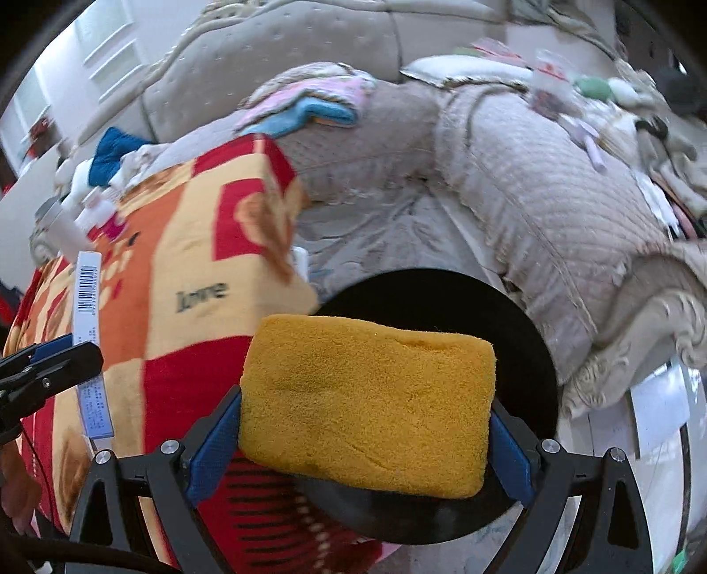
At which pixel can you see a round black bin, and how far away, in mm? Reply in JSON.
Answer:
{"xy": [522, 336], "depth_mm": 182}

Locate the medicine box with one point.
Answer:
(87, 309)

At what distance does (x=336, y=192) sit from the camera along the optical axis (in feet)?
3.289

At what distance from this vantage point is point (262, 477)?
14.0cm

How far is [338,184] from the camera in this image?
0.975 m

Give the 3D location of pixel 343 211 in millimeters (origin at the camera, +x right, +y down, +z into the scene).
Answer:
(-49, -398, 1007)

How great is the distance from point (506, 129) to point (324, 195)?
71.3 cm

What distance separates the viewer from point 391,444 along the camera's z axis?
0.084 m

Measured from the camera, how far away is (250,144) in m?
0.397

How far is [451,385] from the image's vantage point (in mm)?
90

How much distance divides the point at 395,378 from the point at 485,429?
0.128 feet

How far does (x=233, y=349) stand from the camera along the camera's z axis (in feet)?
0.607

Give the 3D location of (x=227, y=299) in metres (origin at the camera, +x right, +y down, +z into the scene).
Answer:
(-0.105, -0.012, 0.207)

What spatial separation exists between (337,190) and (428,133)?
42.7 centimetres

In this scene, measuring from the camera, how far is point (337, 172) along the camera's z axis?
93.4cm

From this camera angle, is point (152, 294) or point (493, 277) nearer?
point (152, 294)

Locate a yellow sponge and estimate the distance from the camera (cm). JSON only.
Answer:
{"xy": [367, 402], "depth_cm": 9.2}

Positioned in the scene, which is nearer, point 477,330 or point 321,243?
point 477,330

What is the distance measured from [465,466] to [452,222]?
0.970 m

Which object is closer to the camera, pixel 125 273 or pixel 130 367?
pixel 130 367
